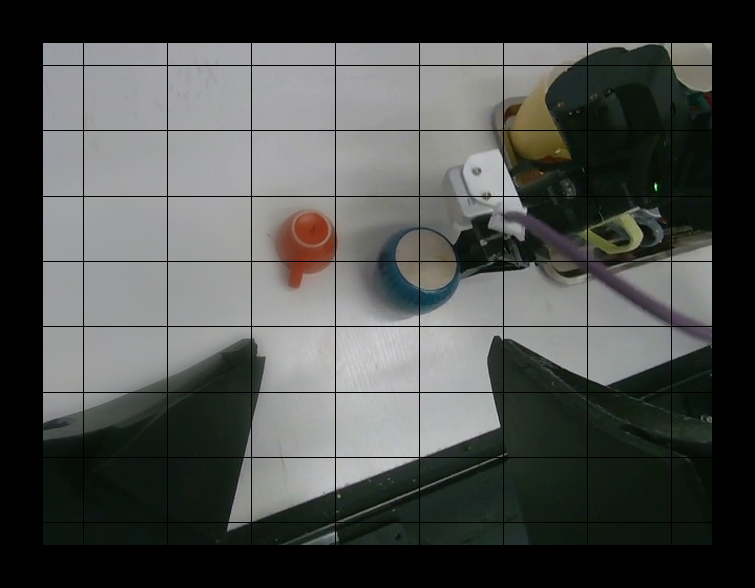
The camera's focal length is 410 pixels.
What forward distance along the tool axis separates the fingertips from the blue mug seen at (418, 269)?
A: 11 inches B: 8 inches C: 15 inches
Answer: B
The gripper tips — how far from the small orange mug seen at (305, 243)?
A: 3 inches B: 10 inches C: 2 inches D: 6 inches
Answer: B
